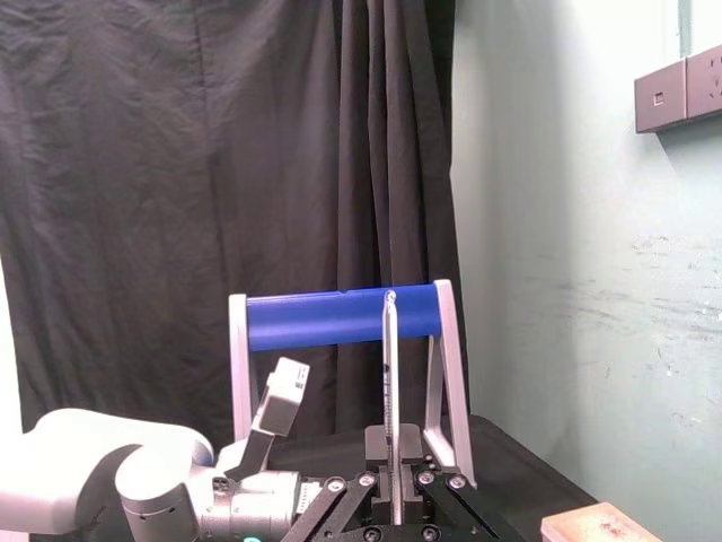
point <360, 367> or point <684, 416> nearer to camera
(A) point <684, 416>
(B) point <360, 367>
A

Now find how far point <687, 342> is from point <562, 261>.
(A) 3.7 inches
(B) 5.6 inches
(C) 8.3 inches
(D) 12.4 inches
D

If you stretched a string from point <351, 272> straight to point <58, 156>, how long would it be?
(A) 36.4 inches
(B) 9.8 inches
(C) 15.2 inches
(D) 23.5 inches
A

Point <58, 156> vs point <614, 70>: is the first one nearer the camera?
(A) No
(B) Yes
A

